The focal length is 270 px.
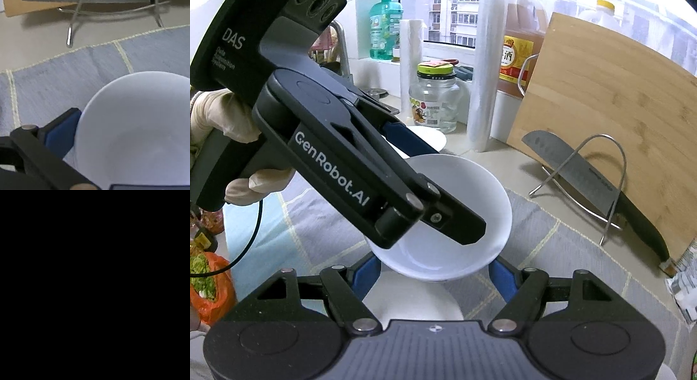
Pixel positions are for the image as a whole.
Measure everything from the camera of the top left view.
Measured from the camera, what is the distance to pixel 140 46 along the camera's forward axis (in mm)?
363

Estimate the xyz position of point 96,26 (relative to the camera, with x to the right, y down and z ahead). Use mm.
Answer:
(1, -101, 389)

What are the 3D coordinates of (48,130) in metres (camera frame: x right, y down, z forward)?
(-0.021, 0.016, 0.118)

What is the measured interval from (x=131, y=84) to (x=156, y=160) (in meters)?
0.055

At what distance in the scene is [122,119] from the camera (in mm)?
170

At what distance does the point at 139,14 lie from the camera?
40.5 cm

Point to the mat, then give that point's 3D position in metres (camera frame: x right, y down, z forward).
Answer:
(165,51), at (0.097, -0.059, 0.357)

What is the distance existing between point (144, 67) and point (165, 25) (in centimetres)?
9.8

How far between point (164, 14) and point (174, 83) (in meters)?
0.271

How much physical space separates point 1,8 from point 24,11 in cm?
11.2

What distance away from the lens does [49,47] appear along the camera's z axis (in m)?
0.359

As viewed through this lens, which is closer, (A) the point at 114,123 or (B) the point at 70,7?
(A) the point at 114,123

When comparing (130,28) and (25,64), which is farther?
(130,28)

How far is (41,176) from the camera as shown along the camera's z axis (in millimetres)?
77

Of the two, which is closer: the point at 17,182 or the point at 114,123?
the point at 17,182

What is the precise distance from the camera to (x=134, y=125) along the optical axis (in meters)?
0.176

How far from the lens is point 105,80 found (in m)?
0.327

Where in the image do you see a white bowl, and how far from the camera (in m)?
[156, 130], 0.181 m

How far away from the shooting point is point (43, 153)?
3.46 inches
